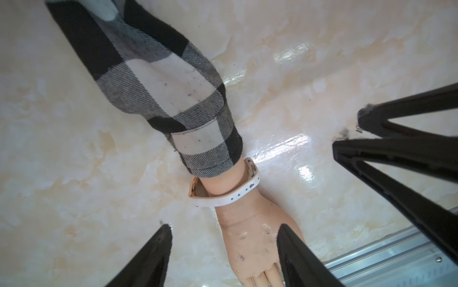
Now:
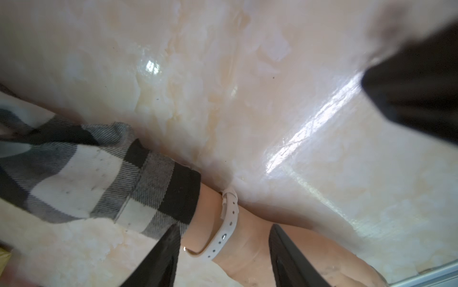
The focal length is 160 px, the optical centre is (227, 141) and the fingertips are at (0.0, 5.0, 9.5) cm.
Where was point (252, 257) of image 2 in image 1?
[253, 213]
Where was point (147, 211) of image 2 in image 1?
[218, 137]
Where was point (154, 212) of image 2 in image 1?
[222, 141]
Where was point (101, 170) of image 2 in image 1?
[193, 86]
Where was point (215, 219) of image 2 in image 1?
[244, 173]
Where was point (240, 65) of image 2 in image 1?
[298, 81]
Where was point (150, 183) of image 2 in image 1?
[227, 118]
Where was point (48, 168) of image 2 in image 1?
[137, 51]
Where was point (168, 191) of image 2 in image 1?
[232, 132]
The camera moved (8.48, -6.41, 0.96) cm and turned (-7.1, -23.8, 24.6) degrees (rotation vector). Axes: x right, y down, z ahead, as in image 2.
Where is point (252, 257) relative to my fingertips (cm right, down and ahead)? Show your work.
Match in image 1: (253, 213)
Lens distortion: small
Corrected for the turn = (253, 213) rotated by (7.1, 23.8, -24.6) degrees = (356, 168)
Disparity in x = 356 - 252 = 104 px
Pixels from centre = 356 - 227 = 129 px
Depth = (focal length * move right - pixels from centre * move ahead) / disparity = (160 * 8.48 - 129 * 0.96) / 104 = (1356.8 - 123.84) / 104 = 1232.96 / 104 = 11.9 cm
Right of the camera ≈ 1.9 cm
Down from the camera ≈ 8.1 cm
From the fingertips = (right, down, depth) - fingertips = (1.9, 8.1, 11.9) - (0.0, 5.0, 9.5) = (1.9, 3.1, 2.4) cm
Between the fingers? no
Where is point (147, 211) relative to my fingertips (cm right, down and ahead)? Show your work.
Match in image 1: (218, 137)
Lens distortion: small
Corrected for the turn = (218, 137) rotated by (7.1, 23.8, -24.6) degrees = (280, 106)
Disparity in x = 280 - 147 = 133 px
Pixels from centre = 280 - 227 = 53 px
Depth = (focal length * move right - pixels from centre * move ahead) / disparity = (160 * 8.48 - 53 * 0.96) / 133 = (1356.8 - 50.88) / 133 = 1305.92 / 133 = 9.8 cm
Right of the camera ≈ -4.9 cm
Down from the camera ≈ 4.0 cm
From the fingertips = (right, down, depth) - fingertips = (-4.9, 4.0, 9.8) - (0.0, 5.0, 9.5) = (-4.9, -1.0, 0.3) cm
Between the fingers? maybe
